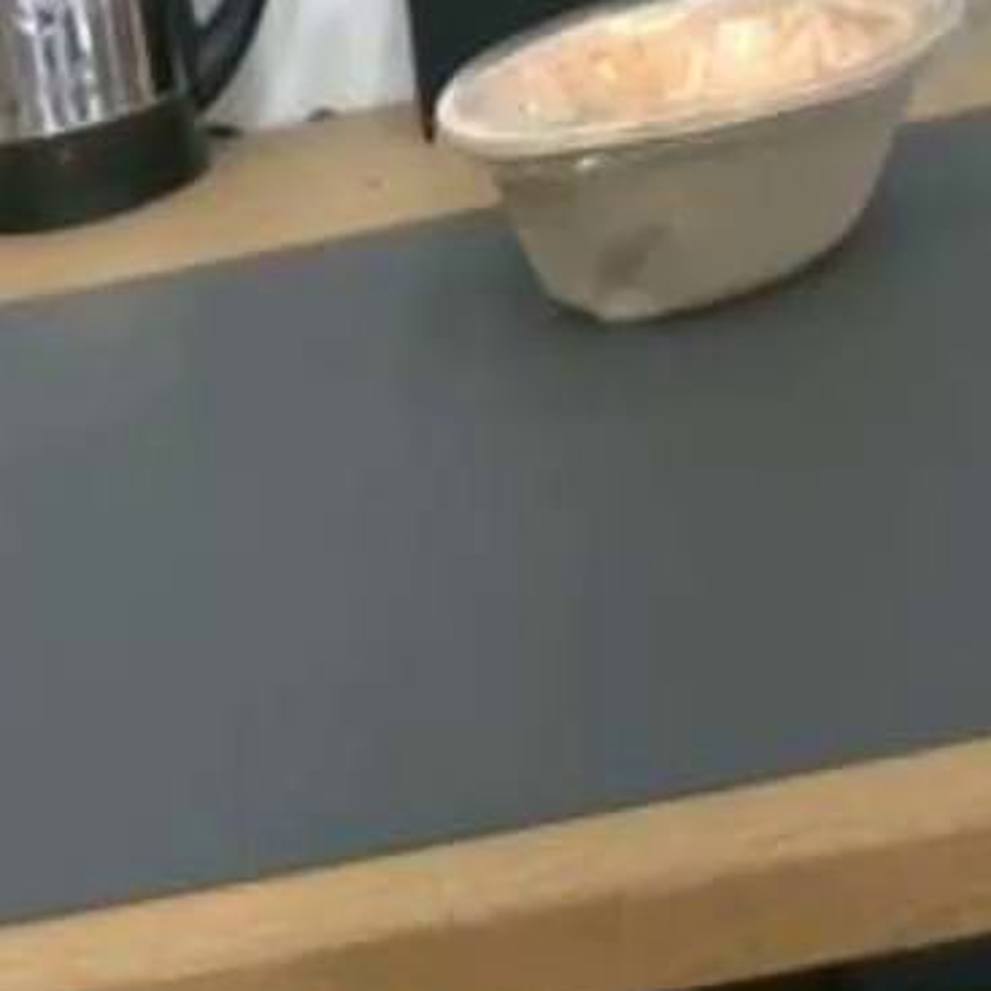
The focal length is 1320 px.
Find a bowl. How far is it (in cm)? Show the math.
Position in the image: (703, 139)
Opposite edges: (502, 206), (932, 63)
Span in pixels = √((932 − 502)² + (206 − 63)²) = 453 px
Actual span ≈ 15.2 cm
Distance from the camera = focal length × actual span ÷ span in pixels = 1320 × 15.2 ÷ 453 = 44.3 cm
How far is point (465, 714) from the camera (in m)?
0.299
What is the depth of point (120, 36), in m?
0.734
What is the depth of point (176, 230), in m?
0.691
